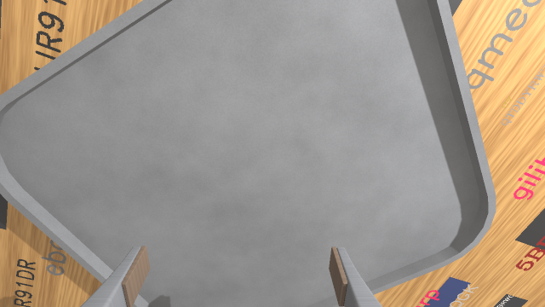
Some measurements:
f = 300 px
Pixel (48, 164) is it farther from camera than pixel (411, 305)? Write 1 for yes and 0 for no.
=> 0
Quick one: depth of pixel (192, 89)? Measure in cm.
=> About 17 centimetres
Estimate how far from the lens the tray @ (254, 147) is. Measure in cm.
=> About 19 centimetres
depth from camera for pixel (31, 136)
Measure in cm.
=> About 17 centimetres
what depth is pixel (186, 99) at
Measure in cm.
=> About 17 centimetres
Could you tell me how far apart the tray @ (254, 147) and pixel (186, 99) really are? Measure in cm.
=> About 5 centimetres
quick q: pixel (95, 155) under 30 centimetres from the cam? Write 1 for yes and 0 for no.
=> 1
